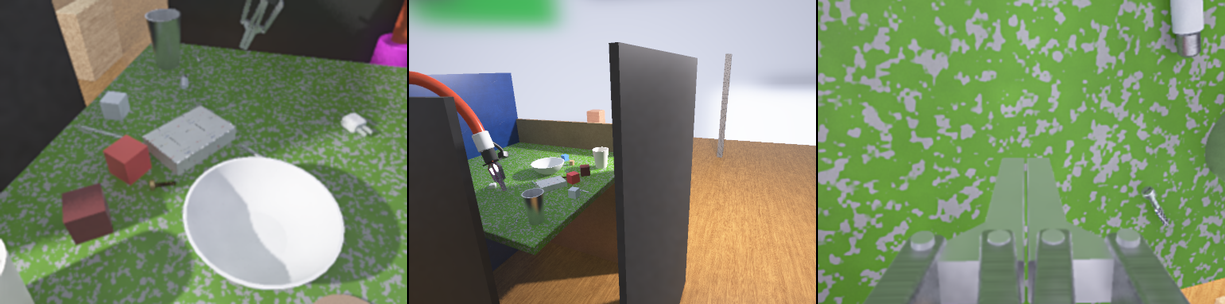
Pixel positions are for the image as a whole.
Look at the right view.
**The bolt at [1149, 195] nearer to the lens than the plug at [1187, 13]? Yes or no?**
No

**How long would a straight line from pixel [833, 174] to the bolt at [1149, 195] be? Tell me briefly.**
Around 16.9 centimetres, point to point.

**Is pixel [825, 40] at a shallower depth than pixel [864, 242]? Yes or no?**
Yes

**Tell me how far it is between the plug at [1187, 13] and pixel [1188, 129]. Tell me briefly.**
Around 7.5 centimetres, point to point.

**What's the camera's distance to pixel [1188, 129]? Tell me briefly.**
24.3 centimetres from the camera.

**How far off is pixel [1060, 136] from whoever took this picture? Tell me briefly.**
About 21.4 centimetres from the camera.

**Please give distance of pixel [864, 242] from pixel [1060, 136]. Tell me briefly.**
10.8 centimetres

